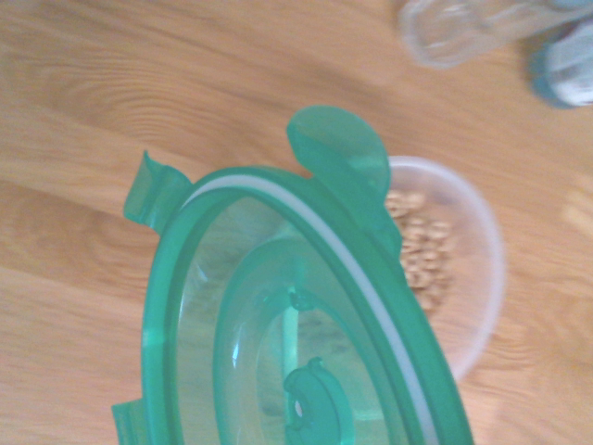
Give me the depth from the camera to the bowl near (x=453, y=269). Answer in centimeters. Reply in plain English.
The bowl near (x=453, y=269) sits 45.7 cm from the camera.
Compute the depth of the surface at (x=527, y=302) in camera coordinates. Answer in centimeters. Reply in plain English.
Along the camera's viewing axis, the surface at (x=527, y=302) is 50.8 cm out.
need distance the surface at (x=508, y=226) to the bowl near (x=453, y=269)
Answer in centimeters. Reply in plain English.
The surface at (x=508, y=226) and the bowl near (x=453, y=269) are 8.0 cm apart.
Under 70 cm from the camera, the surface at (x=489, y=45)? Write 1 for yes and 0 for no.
1
